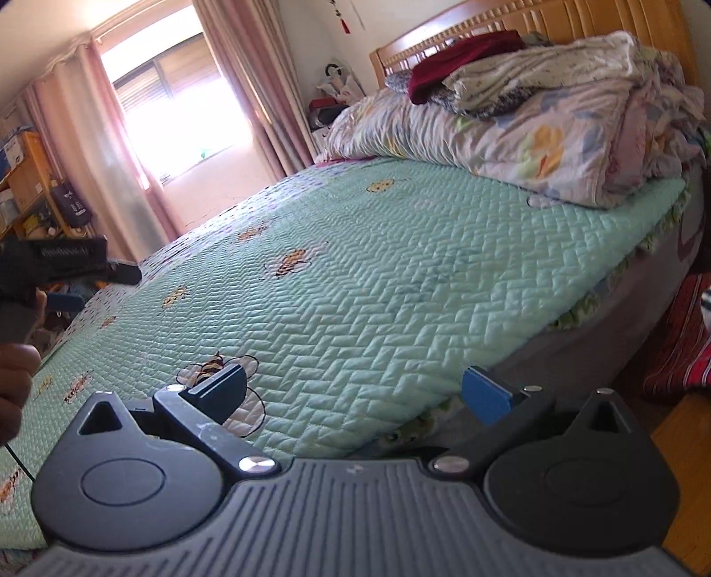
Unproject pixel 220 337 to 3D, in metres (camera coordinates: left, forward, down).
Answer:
(0.194, 0.442, 0.069)

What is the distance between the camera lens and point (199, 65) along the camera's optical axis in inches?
97.07

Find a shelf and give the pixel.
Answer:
(37,161)

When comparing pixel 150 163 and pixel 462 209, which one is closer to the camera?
pixel 462 209

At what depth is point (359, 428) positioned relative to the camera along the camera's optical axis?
237 mm

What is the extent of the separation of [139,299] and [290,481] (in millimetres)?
1087

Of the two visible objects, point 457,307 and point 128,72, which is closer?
point 457,307

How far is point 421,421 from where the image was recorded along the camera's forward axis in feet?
0.81

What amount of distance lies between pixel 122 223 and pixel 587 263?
2812 mm

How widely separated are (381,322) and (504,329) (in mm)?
124

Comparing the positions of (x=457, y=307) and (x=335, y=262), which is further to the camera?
(x=335, y=262)

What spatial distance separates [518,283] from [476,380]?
0.717ft

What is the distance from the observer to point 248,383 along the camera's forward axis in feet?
1.09

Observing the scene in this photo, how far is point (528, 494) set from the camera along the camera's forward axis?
0.143 ft

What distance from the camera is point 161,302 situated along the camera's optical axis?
2.429ft

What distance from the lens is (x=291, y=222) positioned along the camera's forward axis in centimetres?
83.7

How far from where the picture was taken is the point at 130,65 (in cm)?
214.9

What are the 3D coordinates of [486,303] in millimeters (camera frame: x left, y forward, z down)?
(-121, 293, 13)
